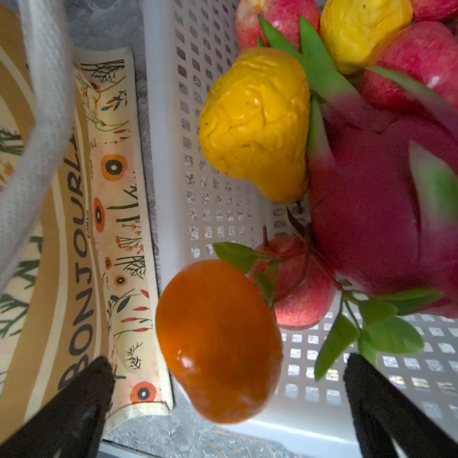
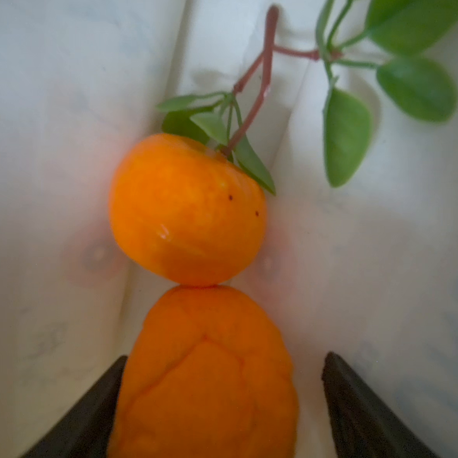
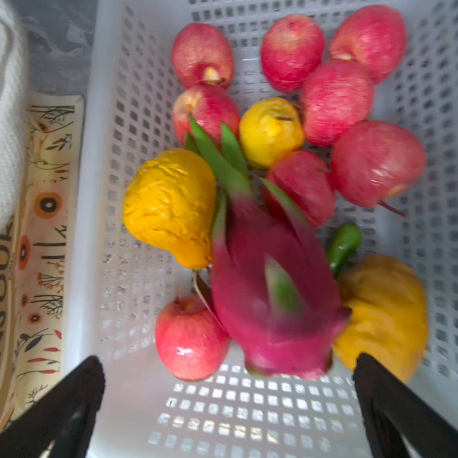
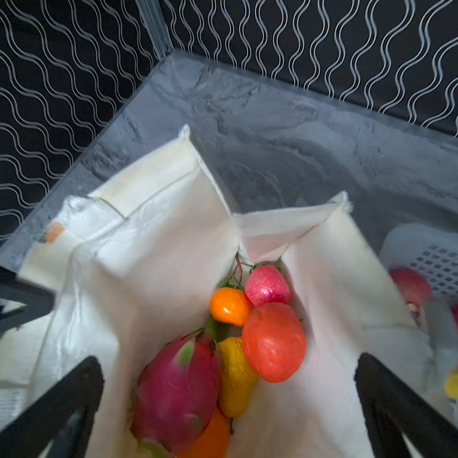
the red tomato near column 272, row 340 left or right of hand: Right.
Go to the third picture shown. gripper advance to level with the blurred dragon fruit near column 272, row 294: 49 millimeters.
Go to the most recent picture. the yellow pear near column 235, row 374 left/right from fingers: 9 millimeters right.
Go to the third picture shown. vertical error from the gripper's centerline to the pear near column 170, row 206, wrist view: 26 millimeters up.
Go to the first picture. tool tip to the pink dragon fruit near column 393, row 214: 93 millimeters.
